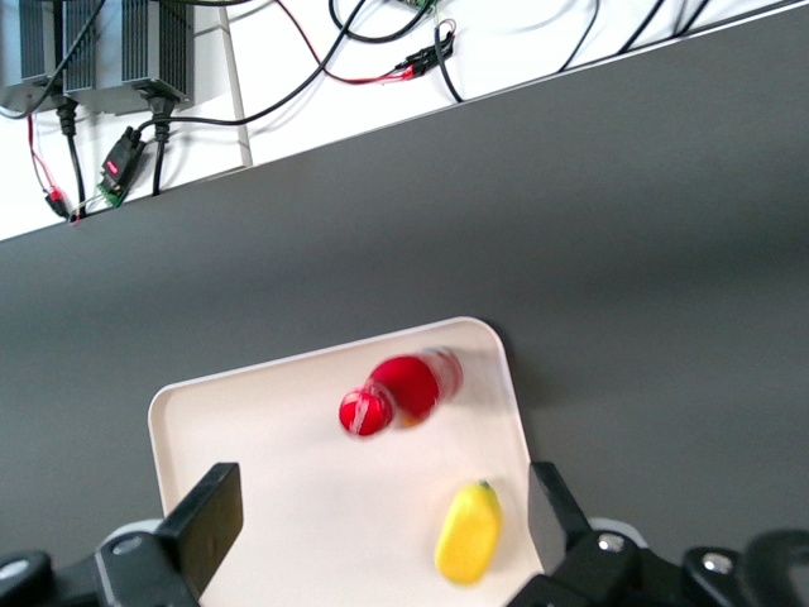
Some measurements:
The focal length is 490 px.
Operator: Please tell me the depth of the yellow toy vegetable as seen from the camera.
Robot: Its depth is about 15.4 inches.
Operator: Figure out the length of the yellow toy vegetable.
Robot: Around 3.2 inches long.
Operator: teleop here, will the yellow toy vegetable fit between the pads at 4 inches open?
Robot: Yes
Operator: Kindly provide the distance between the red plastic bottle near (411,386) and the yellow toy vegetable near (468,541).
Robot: Looks like 5.8 inches.
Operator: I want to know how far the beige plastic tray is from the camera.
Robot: I'd say 18.3 inches.
